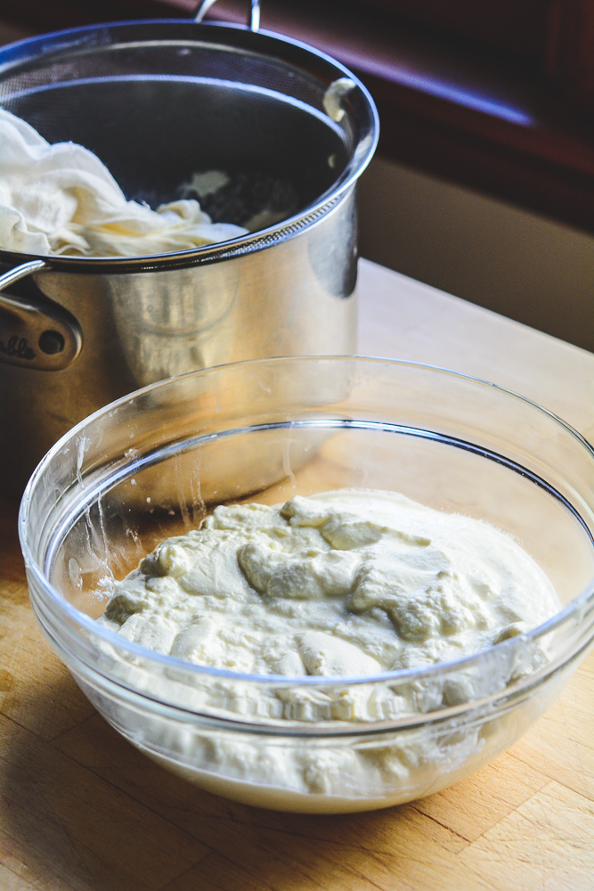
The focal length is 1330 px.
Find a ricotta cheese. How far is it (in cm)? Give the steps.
Pixel: (338, 633)
Opposite edges: (89, 693), (559, 608)
Span in pixels = sqrt((559 - 89)^2 + (693 - 608)^2) = 478 px
Physical span ≈ 18.0 cm
Depth = focal length * physical span / span in pixels = 1330 * 18.0 / 478 = 50.1 cm
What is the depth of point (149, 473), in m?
0.604
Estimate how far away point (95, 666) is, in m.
0.458
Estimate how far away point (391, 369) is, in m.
0.609
